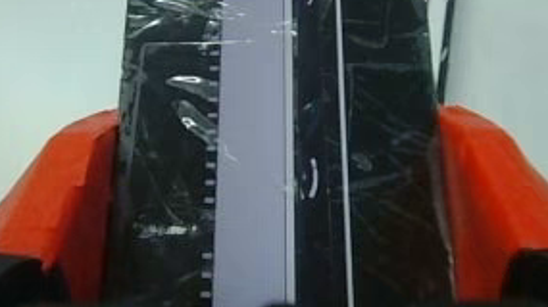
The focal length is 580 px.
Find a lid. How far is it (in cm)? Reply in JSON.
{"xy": [277, 137], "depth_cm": 11.1}
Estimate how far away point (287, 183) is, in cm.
10.7
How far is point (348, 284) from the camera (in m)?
0.100
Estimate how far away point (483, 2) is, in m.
0.252
